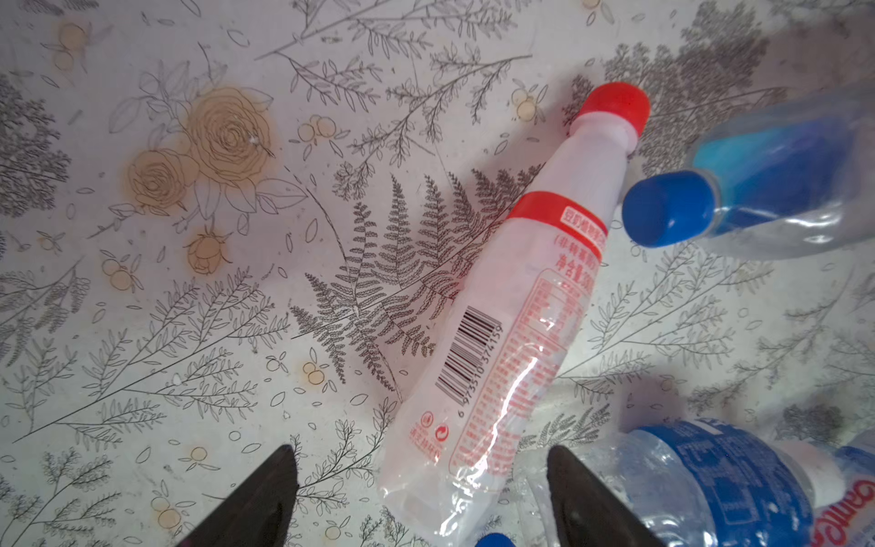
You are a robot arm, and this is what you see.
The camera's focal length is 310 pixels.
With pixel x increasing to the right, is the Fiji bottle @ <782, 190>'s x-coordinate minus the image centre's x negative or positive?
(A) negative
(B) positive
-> (B)
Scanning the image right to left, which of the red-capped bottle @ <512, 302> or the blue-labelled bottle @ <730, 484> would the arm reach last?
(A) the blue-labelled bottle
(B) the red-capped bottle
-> (B)
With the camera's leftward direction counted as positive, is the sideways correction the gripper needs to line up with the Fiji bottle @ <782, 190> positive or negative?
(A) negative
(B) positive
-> (A)
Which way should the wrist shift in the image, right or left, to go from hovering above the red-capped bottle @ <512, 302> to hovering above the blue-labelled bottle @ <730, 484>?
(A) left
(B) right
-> (B)
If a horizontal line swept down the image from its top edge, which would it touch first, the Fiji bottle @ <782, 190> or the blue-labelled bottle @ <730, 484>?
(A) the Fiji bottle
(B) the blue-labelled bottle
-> (A)
